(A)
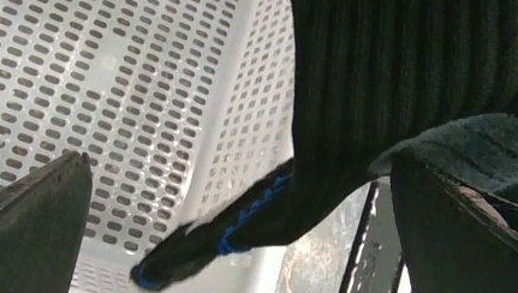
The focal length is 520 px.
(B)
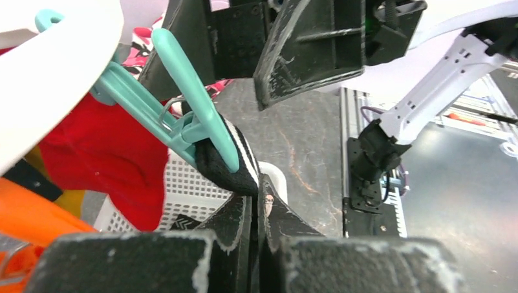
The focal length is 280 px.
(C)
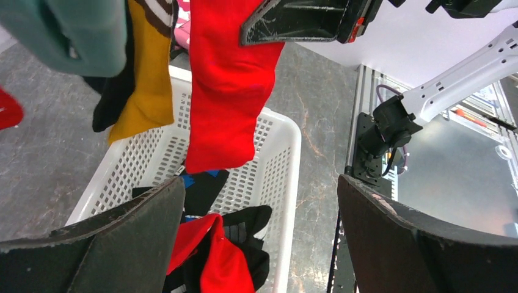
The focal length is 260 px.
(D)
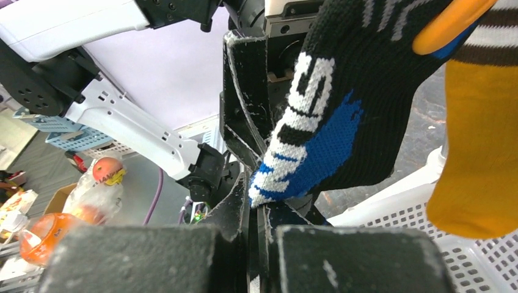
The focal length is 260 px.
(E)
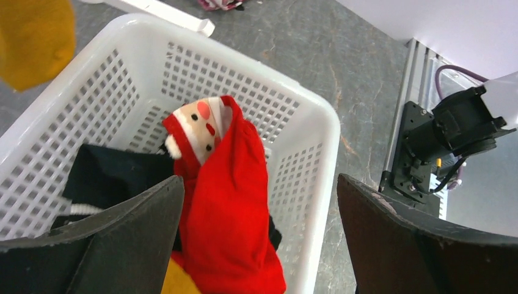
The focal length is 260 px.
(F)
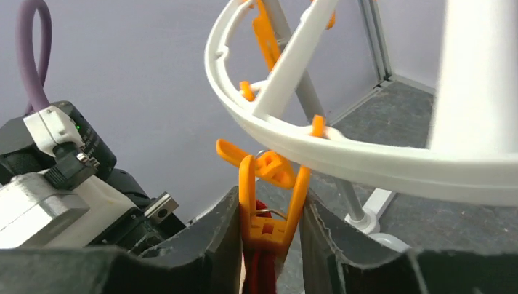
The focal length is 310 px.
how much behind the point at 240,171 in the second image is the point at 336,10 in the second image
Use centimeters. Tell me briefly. Roughly 3.8 cm farther from the camera.
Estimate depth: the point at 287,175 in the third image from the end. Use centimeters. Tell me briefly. Roughly 9.6 cm.
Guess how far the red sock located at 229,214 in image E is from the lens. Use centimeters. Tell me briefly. Roughly 23.0 cm.
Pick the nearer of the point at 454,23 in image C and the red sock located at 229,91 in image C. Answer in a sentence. The red sock located at 229,91 in image C is the nearer one.
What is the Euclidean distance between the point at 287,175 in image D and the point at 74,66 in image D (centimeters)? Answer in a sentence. I'd say 38.0 cm.
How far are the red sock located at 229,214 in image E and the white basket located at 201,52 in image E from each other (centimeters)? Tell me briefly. Roughly 17.6 cm in a straight line.
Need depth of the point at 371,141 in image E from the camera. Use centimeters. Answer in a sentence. The depth is 45.3 cm.
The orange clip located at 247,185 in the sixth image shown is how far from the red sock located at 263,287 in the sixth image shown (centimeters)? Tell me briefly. Around 4.0 cm.
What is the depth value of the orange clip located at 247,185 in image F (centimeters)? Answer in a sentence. It's 12.5 cm away.
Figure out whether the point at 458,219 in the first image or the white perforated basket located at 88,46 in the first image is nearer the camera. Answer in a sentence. That's the point at 458,219 in the first image.
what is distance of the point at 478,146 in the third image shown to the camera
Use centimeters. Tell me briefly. Approximately 77.2 cm.
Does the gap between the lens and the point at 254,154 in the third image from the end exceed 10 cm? yes
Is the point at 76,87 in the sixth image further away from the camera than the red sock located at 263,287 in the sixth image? yes
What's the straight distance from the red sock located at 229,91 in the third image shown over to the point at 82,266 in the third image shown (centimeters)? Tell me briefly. About 15.8 cm.
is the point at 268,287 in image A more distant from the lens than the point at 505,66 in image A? yes
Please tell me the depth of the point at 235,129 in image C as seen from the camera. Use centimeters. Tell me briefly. About 24.1 cm.
